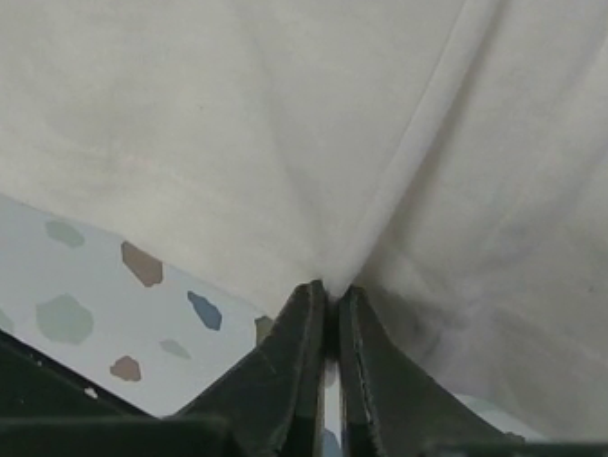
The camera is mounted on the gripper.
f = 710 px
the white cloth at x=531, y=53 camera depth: 12.0 cm
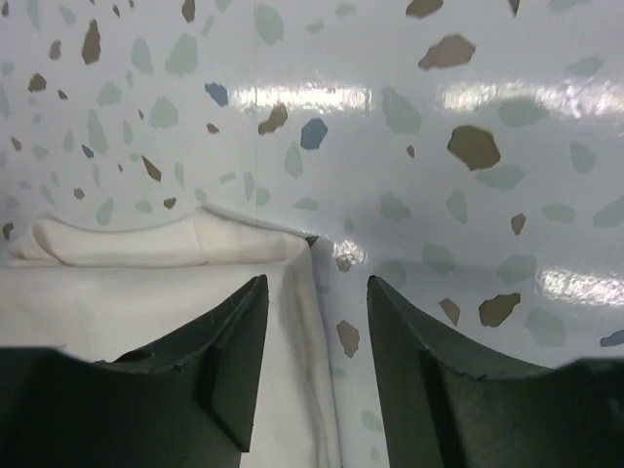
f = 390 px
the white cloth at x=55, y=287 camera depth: 28.9 cm
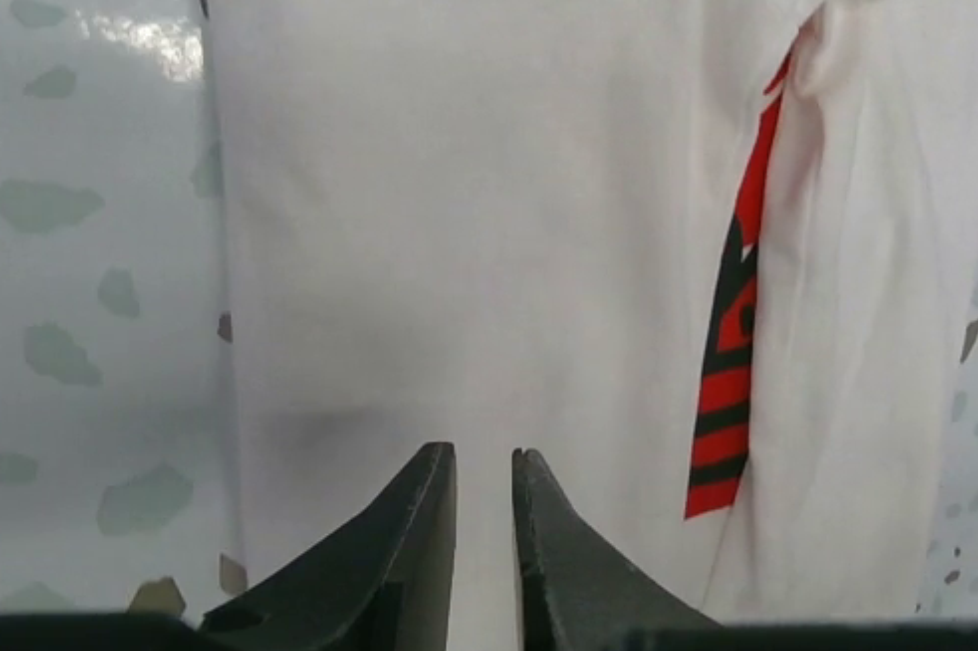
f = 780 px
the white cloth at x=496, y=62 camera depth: 17.6 cm
